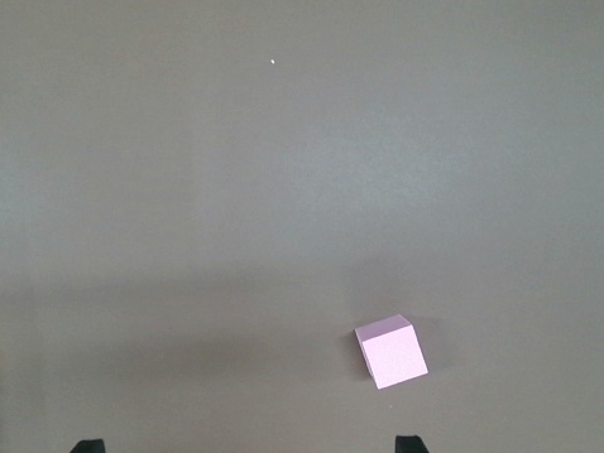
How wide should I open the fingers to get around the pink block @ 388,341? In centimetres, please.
6.1 centimetres
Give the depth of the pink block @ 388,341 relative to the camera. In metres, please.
0.553 metres
